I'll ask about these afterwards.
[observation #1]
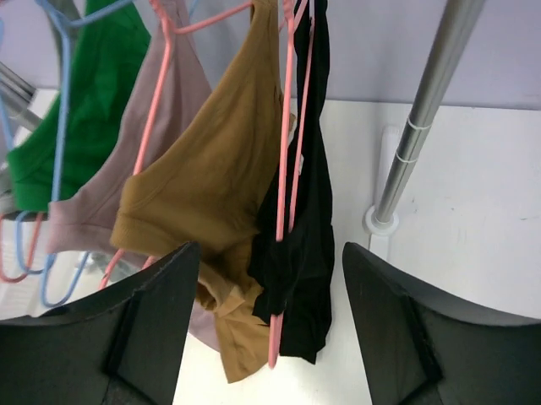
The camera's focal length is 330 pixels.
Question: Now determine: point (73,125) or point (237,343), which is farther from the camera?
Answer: point (237,343)

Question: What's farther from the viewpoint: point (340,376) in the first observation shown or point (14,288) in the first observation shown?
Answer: point (14,288) in the first observation shown

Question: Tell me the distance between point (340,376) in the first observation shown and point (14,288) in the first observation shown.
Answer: roughly 24.3 inches

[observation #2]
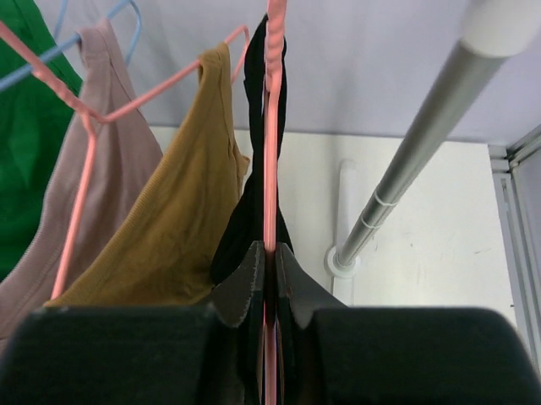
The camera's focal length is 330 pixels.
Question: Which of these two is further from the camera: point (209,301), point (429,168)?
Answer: point (429,168)

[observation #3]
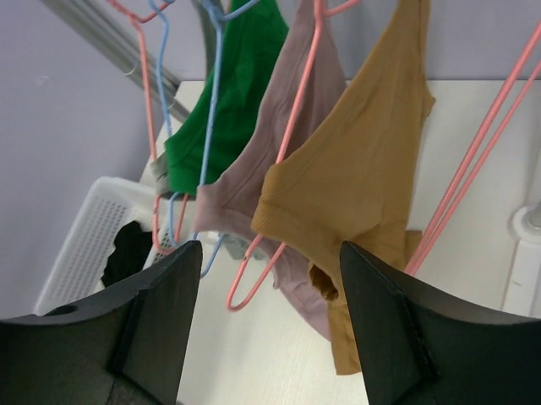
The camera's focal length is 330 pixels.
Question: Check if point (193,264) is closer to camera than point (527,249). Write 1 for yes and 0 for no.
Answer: 1

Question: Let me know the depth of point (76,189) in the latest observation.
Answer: roughly 30.1 inches

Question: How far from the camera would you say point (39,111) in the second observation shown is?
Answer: roughly 12.3 inches

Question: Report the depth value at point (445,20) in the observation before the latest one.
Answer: roughly 15.7 inches

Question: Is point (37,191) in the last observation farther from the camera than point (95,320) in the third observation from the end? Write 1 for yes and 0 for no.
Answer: 1

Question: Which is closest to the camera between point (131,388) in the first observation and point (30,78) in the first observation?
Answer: point (131,388) in the first observation

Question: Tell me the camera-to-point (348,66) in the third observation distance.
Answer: roughly 25.7 inches

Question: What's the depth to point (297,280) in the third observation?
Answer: roughly 18.7 inches

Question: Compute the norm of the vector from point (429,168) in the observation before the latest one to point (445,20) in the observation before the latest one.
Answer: roughly 11.3 inches

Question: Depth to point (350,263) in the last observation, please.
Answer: roughly 5.2 inches

